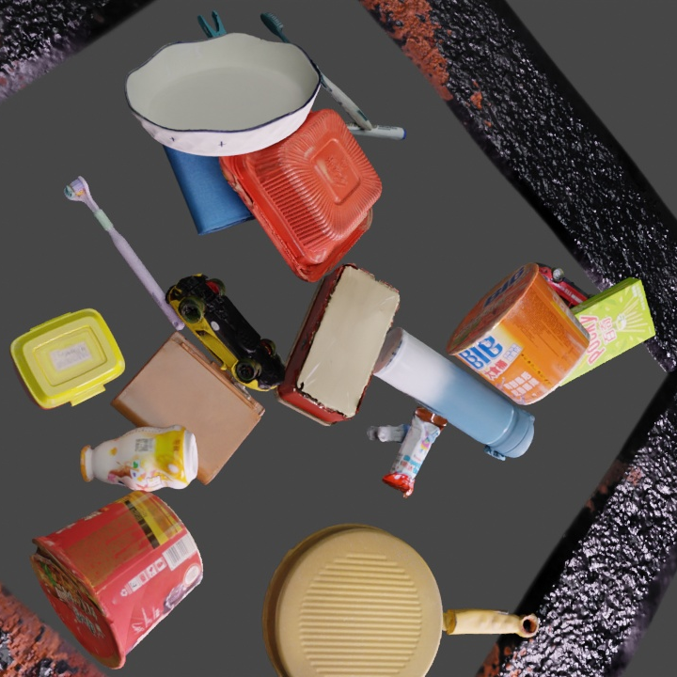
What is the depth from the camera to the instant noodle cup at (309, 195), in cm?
96.6
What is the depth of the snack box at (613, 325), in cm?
113.4
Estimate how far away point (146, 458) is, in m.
0.814
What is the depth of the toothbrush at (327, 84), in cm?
105.2
